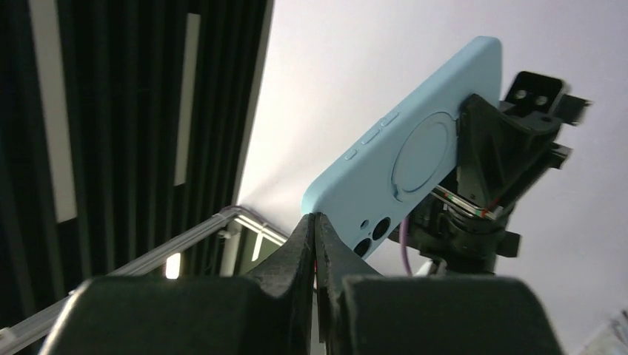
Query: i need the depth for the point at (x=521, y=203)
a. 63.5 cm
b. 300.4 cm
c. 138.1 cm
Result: a
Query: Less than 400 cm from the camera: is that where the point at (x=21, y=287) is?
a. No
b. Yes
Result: b
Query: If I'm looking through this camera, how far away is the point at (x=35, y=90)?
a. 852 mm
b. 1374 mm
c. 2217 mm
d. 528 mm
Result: b
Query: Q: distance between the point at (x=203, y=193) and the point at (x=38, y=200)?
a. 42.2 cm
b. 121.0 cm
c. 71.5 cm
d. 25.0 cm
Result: b
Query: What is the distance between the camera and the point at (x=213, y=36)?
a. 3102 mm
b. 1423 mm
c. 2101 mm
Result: c
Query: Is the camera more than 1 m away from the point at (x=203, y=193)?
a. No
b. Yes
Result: b
